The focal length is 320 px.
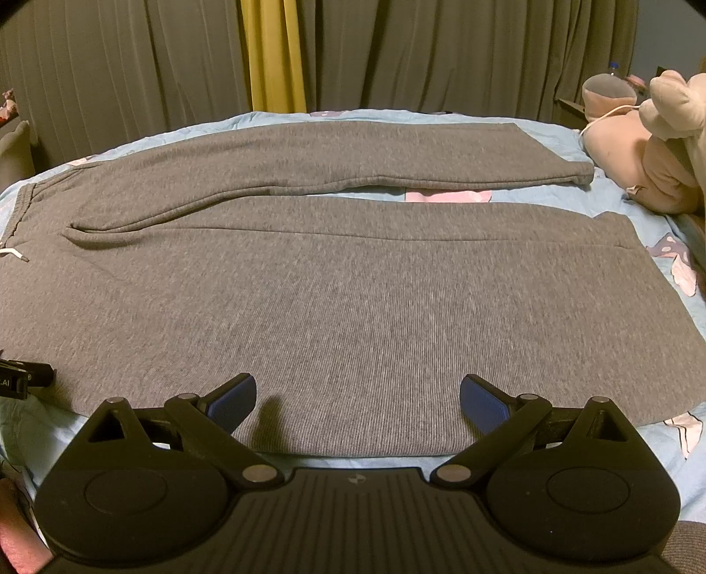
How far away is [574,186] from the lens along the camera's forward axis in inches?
12.01

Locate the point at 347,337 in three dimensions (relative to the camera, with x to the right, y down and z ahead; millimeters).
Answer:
(-5, 18, 186)

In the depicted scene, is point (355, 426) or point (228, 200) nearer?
point (355, 426)

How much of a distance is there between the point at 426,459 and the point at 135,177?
1.571 ft

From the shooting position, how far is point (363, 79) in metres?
1.01

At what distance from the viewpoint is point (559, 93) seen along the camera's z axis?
3.141 feet

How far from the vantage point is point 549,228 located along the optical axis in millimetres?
248

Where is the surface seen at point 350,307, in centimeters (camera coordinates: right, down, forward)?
(-0.3, 0.0, 20.0)

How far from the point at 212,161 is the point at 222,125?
0.20 meters

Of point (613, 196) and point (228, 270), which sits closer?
point (228, 270)

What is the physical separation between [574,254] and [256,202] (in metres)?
0.28

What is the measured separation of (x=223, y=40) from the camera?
0.86 meters

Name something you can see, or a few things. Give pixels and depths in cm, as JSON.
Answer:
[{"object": "bed", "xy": [618, 208], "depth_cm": 29.4}]

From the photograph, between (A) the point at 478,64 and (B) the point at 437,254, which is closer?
(B) the point at 437,254

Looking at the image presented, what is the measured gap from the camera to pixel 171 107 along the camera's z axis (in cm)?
105.8

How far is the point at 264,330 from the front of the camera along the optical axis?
190 millimetres

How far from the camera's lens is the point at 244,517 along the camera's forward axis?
4.5cm
